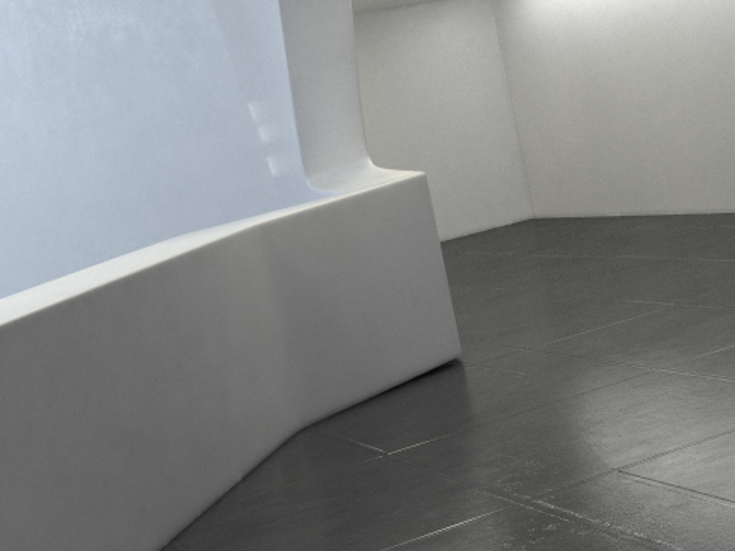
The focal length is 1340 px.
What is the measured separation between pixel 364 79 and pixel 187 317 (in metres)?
12.6

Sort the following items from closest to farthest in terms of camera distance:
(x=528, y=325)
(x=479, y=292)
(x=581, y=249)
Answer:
(x=528, y=325) < (x=479, y=292) < (x=581, y=249)

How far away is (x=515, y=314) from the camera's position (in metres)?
14.0

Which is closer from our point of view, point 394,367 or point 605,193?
point 394,367

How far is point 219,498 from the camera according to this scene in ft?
30.1

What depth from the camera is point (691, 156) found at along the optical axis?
1896 cm

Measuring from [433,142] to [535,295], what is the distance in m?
7.26

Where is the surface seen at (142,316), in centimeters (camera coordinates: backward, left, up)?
(-849, 143, -26)

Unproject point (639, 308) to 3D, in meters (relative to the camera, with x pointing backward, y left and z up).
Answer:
(-13.06, -2.57, -0.30)

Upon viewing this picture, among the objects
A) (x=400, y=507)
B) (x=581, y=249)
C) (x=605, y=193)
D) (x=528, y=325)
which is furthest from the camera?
(x=605, y=193)

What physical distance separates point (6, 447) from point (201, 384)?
94.8 inches

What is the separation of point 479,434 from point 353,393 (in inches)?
73.1

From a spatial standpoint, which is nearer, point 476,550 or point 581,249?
point 476,550

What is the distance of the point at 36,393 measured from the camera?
7.21 meters

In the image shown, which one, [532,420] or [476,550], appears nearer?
[476,550]

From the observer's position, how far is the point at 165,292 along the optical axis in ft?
29.0

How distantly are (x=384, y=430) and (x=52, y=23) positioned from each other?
395 inches

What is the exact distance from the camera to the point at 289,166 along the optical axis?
48.7 ft

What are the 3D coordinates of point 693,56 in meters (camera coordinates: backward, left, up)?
(-18.43, -4.43, 2.99)

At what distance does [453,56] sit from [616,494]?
1497cm

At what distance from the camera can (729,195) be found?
60.7 ft

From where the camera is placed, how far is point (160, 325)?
28.6 ft

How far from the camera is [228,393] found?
9577 millimetres
